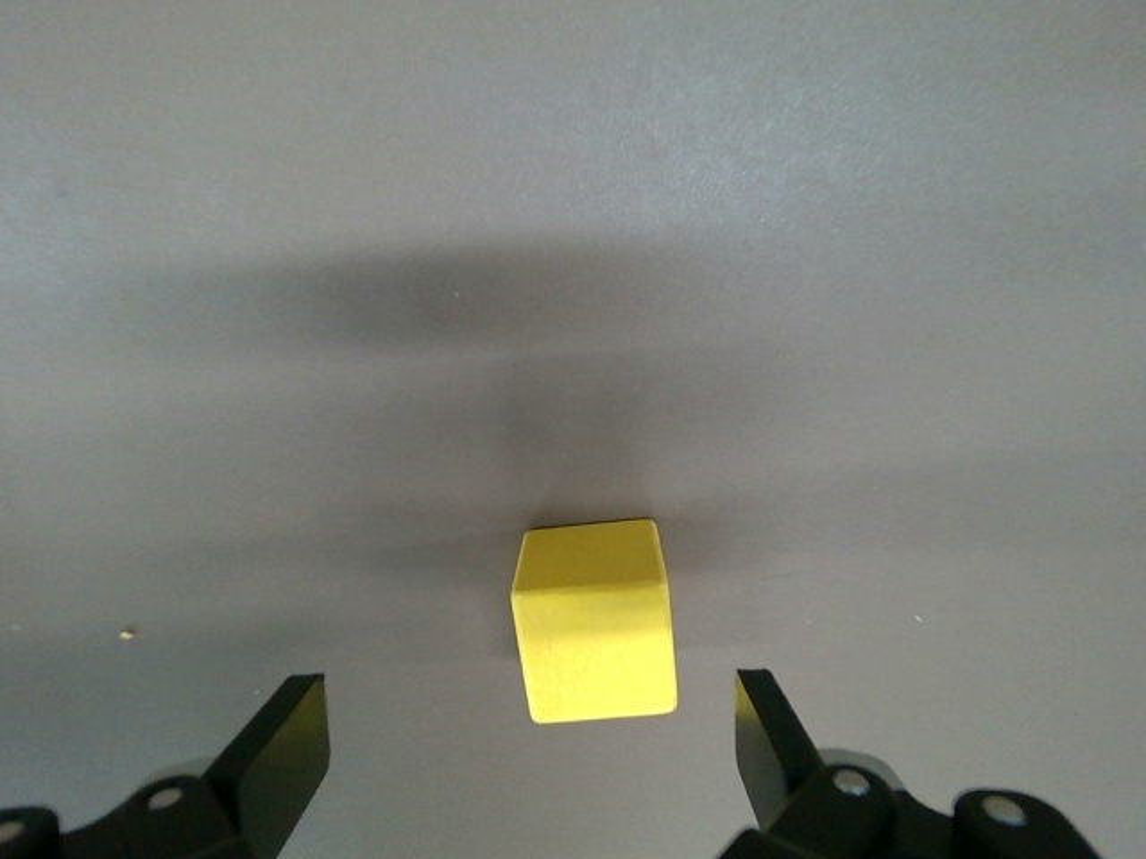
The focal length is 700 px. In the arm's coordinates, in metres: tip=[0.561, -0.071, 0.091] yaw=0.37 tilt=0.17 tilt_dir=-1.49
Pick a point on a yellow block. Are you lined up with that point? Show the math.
Yellow block: pixel (595, 620)
Spot straight below the gripper: (554, 546)
Offset right in the image ~ 0.014 m
Offset up in the image ~ -0.015 m
Image right, in the arm's axes = (cos(yaw), sin(yaw)) = (cos(0.37), sin(0.37)) = (0.932, 0.362)
Image up, in the arm's axes = (-sin(yaw), cos(yaw)) = (-0.362, 0.932)
Move = offset right * image right + offset up * image up = 0.014 * (0.932, 0.362) + (-0.015) * (-0.362, 0.932) = (0.018, -0.009) m
Goal = tip + move = (0.561, -0.071) + (0.018, -0.009) = (0.579, -0.080) m
Length of the move = sqrt(0.018**2 + (-0.009)**2) = 0.02012 m
Lined up (within 0.02 m)? 0.02012 >= 0.02, so no
